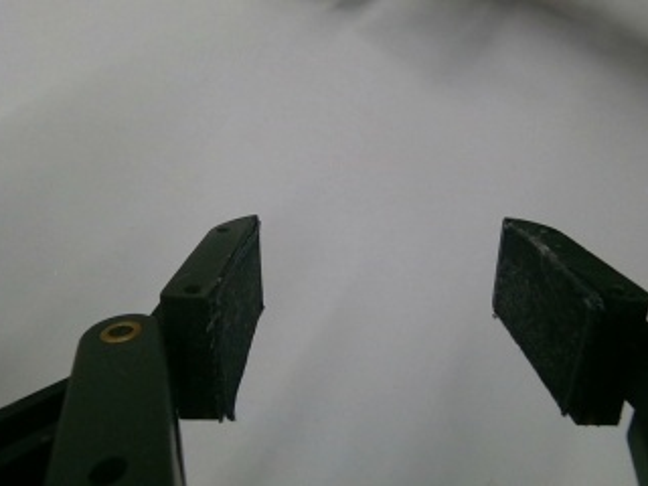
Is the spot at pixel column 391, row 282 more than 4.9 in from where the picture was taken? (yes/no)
yes
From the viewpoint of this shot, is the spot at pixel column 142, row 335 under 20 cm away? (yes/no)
yes
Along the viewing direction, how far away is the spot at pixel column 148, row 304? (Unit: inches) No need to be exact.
7
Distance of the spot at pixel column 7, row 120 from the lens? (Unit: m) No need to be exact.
0.21
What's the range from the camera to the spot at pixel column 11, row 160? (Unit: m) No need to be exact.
0.20
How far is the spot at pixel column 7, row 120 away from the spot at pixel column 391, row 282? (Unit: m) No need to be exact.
0.20
